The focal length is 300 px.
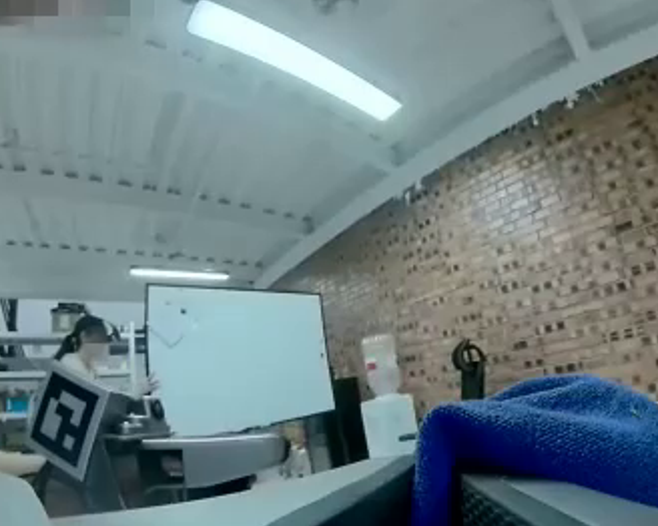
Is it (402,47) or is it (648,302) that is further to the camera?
(402,47)

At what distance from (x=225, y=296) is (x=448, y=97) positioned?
2.263 metres

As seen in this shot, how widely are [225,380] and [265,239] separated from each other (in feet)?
9.196

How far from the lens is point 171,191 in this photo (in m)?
3.280

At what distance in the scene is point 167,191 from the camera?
3.264 m

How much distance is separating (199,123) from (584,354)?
3192mm

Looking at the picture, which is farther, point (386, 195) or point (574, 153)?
point (386, 195)

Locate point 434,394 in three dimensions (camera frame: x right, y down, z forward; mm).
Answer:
(763, 1010, 2076)

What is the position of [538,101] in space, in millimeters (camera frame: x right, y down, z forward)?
(1354, -1210, 1684)

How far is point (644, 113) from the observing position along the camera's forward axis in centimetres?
107.0

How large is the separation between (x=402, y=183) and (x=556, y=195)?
141.9 centimetres

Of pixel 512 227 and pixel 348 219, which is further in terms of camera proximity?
pixel 348 219

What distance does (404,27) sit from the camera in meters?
1.723

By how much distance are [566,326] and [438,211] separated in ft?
4.351

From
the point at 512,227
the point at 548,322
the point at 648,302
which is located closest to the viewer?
the point at 648,302

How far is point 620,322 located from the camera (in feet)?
3.521

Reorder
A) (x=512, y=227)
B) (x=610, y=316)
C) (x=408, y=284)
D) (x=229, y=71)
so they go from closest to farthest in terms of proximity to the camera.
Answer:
(x=610, y=316), (x=512, y=227), (x=229, y=71), (x=408, y=284)

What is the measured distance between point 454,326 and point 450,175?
119.5 centimetres

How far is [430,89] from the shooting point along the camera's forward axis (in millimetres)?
2182

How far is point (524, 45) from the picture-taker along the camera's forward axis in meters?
1.671

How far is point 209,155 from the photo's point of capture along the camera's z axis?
285.0 centimetres

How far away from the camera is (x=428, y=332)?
2212 millimetres

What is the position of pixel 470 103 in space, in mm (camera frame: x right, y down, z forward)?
(1089, -1396, 2260)
